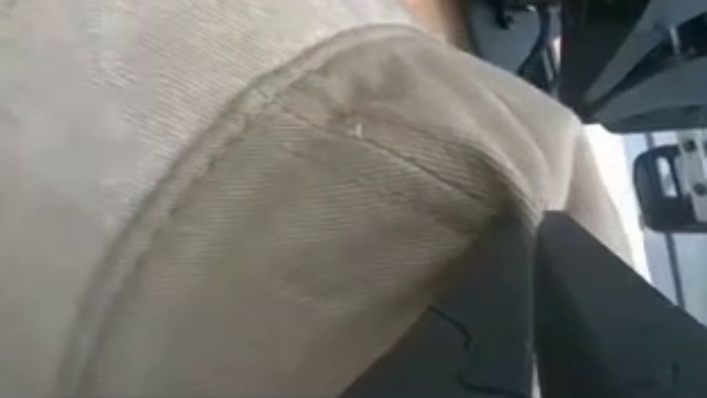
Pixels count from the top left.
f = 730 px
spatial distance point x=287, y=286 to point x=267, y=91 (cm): 2.8
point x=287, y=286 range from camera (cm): 10.5
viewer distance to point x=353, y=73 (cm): 11.2
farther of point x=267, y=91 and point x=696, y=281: point x=696, y=281
